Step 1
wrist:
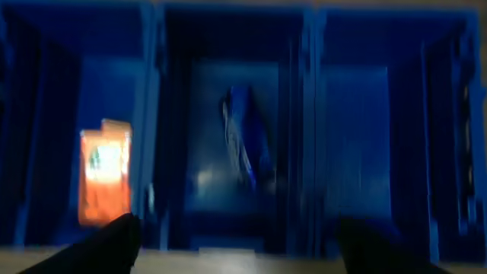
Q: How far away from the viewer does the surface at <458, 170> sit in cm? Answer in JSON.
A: {"value_cm": 15.8}
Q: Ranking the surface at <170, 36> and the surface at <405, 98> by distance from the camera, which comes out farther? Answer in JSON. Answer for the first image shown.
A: {"value": "surface at <405, 98>"}
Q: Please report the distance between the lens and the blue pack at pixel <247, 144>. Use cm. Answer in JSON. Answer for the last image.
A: {"value_cm": 19.4}
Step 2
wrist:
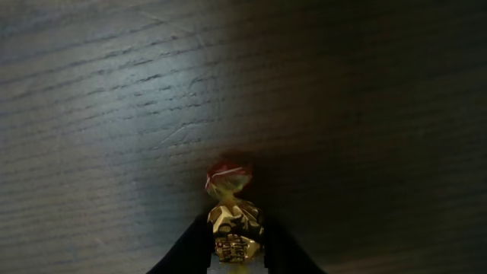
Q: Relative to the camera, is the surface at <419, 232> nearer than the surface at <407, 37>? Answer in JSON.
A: {"value": false}
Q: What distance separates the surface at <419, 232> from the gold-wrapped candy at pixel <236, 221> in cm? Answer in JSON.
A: {"value_cm": 8.1}
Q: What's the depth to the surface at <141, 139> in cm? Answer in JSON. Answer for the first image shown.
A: {"value_cm": 14.6}
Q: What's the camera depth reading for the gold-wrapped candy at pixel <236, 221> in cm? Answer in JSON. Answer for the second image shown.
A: {"value_cm": 8.3}
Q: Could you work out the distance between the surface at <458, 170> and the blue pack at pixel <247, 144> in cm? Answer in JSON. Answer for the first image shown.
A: {"value_cm": 14.0}
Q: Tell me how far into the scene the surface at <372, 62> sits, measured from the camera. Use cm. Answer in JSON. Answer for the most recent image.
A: {"value_cm": 8.5}
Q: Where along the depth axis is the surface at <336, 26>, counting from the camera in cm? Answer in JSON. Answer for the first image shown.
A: {"value_cm": 17.6}
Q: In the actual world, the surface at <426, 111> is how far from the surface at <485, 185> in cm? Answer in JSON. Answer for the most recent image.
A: {"value_cm": 4.3}
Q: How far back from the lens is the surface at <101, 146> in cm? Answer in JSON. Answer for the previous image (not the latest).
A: {"value_cm": 17.6}
